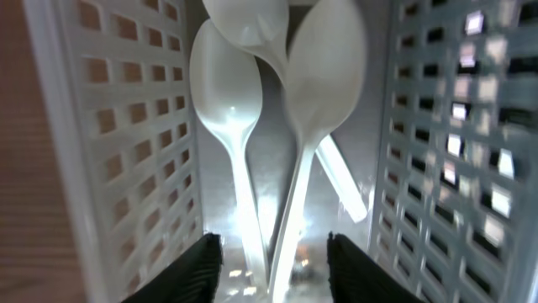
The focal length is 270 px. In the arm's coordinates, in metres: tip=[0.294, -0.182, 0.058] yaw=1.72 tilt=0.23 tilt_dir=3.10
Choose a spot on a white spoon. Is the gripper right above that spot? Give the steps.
White spoon: pixel (250, 21)
Where the gripper would land: (264, 182)
Gap right in the picture ≈ -0.007 m
Gap up in the picture ≈ 0.086 m
Picture right, in the arm's axes = (cos(yaw), sin(yaw)) = (cos(1.72), sin(1.72)) = (-0.149, 0.989)
Picture up, in the arm's axes = (-sin(yaw), cos(yaw)) = (-0.989, -0.149)
Move = gap right × picture right + gap up × picture up = -0.007 × (-0.149, 0.989) + 0.086 × (-0.989, -0.149) = (-0.084, -0.020) m
New position = tip + move = (0.294, -0.182) + (-0.084, -0.020) = (0.210, -0.202) m
Length of the move = √((-0.084)² + (-0.020)²) = 0.086 m
Lined up (within 0.02 m)? 0.086 ≥ 0.02, so no
